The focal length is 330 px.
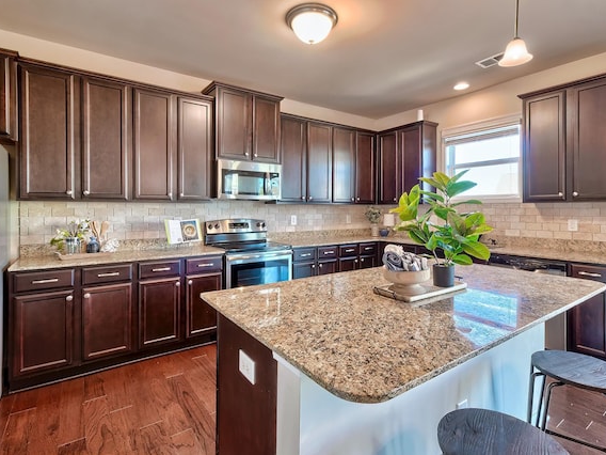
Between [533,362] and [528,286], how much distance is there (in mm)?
380

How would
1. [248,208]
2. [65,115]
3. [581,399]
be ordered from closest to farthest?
[581,399]
[65,115]
[248,208]

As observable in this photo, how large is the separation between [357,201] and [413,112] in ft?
4.99

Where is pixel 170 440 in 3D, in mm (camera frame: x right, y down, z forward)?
(-767, 1231, 1956)

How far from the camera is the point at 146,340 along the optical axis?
295 centimetres

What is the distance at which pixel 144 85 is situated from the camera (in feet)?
10.4

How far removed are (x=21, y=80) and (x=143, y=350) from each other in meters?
2.37

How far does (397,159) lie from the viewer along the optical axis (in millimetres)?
4735

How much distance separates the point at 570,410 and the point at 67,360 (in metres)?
3.62

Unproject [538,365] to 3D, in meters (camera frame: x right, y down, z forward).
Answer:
(1.11, 0.65, 1.55)

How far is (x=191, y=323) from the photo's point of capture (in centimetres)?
317

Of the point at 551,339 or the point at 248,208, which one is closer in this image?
the point at 551,339

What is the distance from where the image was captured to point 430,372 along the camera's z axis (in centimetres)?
85

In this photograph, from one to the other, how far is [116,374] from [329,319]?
2367 mm

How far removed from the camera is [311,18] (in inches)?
93.6

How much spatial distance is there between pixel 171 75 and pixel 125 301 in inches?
94.0

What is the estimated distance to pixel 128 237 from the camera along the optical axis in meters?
3.39

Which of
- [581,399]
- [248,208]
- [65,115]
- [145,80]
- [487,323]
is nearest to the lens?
[487,323]

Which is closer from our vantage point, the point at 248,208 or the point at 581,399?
the point at 581,399

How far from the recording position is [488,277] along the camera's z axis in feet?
6.63

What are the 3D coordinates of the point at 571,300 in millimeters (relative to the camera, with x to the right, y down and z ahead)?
(1208, 329, 1479)

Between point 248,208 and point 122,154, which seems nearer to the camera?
point 122,154

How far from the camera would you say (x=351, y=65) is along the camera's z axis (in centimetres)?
340
